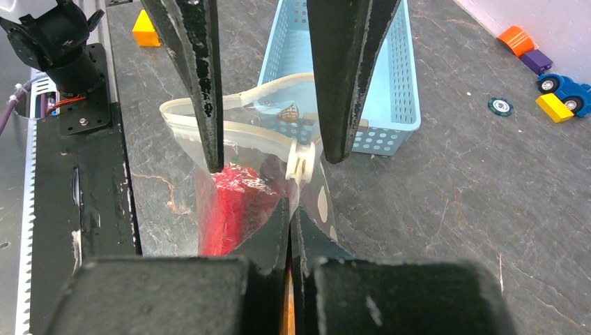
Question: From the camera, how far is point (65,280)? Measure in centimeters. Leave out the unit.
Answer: 34.0

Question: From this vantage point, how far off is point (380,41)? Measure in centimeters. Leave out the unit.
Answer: 9.3

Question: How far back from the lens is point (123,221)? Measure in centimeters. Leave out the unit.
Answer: 38.0

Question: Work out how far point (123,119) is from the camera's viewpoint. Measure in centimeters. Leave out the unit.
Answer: 46.3

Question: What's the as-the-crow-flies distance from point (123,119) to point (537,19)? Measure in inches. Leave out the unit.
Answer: 29.0

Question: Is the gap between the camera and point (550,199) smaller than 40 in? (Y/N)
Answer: Y.

